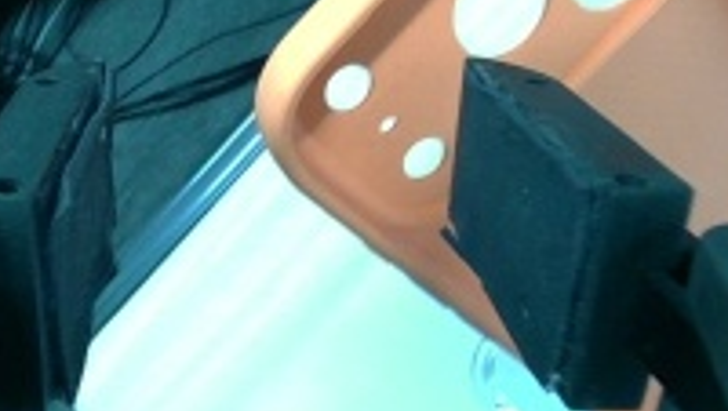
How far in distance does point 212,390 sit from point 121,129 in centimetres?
112.4

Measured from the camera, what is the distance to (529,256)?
0.306ft

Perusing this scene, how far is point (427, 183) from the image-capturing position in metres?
0.120

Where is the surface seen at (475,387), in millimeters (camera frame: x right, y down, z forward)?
(30, 51, 240)

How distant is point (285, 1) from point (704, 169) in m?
1.168

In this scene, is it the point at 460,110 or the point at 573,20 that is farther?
the point at 573,20

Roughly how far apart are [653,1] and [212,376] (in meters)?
0.226

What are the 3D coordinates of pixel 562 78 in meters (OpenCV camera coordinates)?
(0.032, -0.021, 0.136)

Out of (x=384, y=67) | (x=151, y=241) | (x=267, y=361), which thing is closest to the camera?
(x=384, y=67)

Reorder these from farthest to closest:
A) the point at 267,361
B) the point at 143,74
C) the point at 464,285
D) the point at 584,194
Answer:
1. the point at 143,74
2. the point at 267,361
3. the point at 464,285
4. the point at 584,194

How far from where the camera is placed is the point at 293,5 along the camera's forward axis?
49.22 inches

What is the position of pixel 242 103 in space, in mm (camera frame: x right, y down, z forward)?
(-193, -161, 1228)

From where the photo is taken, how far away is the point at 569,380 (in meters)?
0.091

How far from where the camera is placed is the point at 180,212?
3.952ft

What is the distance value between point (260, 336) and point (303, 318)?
2.3 cm

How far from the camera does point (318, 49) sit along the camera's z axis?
0.355 feet

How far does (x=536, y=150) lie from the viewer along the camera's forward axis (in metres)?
0.088

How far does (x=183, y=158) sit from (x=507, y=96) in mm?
1192

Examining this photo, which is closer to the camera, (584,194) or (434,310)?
(584,194)

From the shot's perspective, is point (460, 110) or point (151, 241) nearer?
point (460, 110)

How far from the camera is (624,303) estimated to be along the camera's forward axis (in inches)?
3.37

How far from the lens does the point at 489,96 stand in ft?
0.323

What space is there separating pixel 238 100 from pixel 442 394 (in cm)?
103.7
